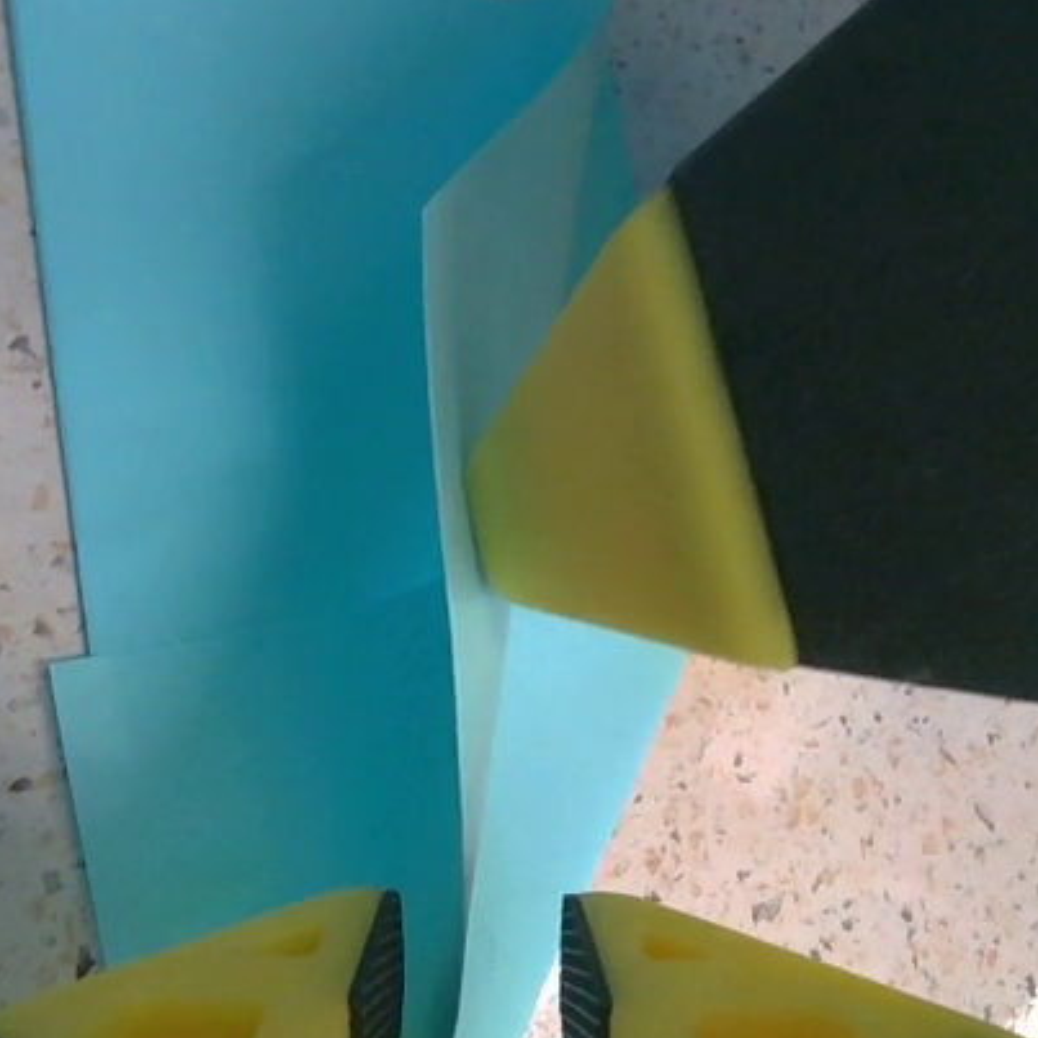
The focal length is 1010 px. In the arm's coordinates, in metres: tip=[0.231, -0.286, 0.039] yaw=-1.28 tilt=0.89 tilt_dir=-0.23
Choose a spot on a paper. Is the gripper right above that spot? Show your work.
Paper: pixel (305, 712)
Where the gripper would land: (354, 918)
Offset right in the picture ≈ -0.007 m
Offset up in the picture ≈ 0.024 m
Picture right, in the arm's axes = (cos(yaw), sin(yaw)) = (cos(-1.28), sin(-1.28)) = (0.287, -0.958)
Picture up, in the arm's axes = (-sin(yaw), cos(yaw)) = (0.958, 0.287)
Move = offset right × picture right + offset up × picture up = -0.007 × (0.287, -0.958) + 0.024 × (0.958, 0.287) = (0.021, 0.014) m
New position = tip + move = (0.231, -0.286) + (0.021, 0.014) = (0.252, -0.272) m
Distance to move = √(0.021² + 0.014²) = 0.025 m
Lined up (within 0.02 m)? 0.025 ≥ 0.02, so no
